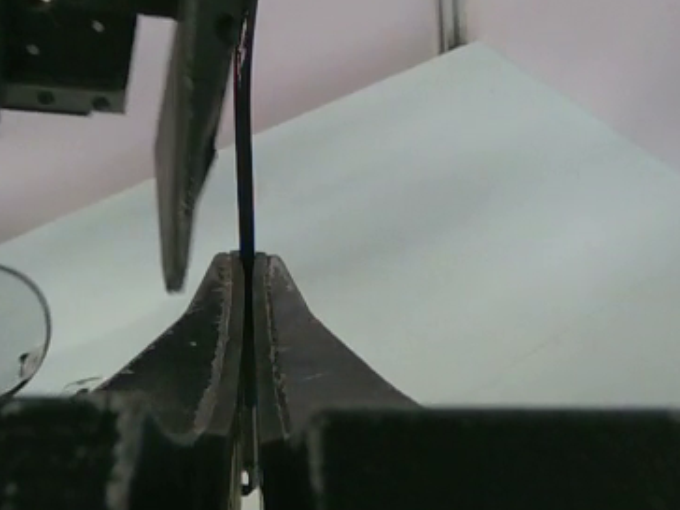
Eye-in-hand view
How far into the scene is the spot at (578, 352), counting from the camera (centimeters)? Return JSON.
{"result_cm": 63.5}

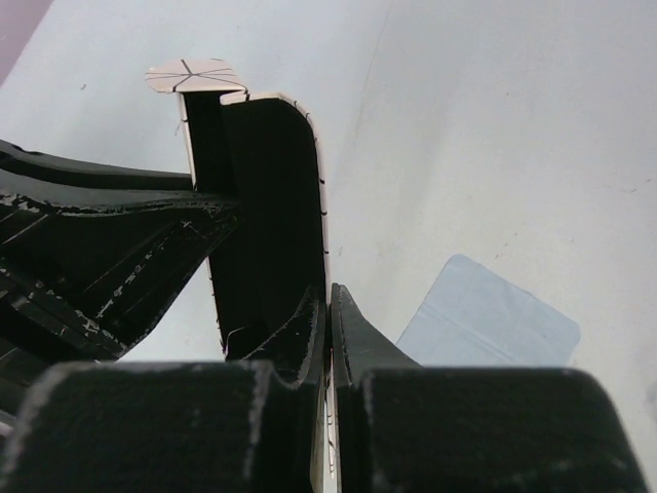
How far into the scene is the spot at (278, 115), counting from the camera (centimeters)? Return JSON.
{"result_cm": 14.0}

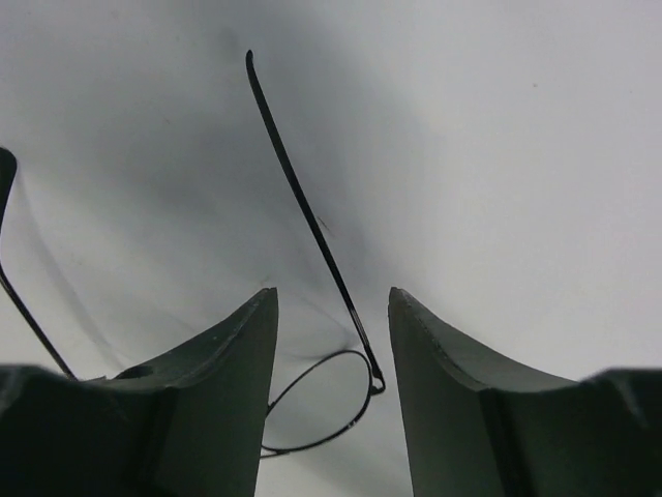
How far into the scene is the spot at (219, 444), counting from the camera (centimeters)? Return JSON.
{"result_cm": 7.7}

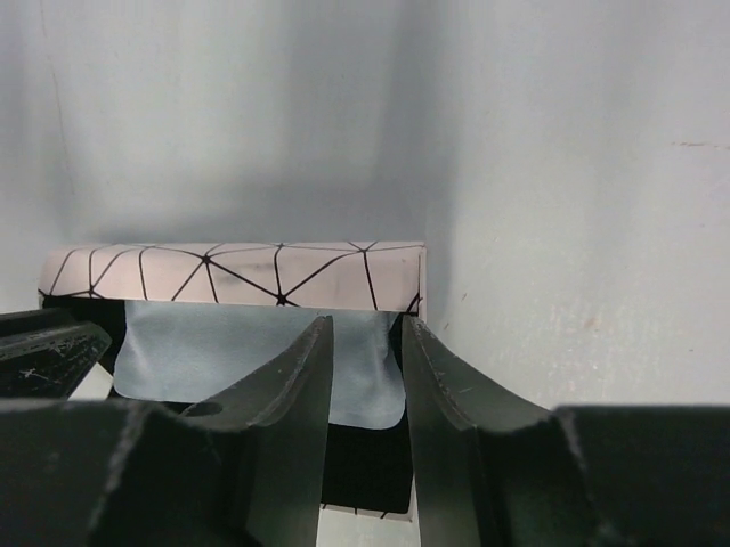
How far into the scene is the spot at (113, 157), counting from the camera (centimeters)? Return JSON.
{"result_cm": 20.6}

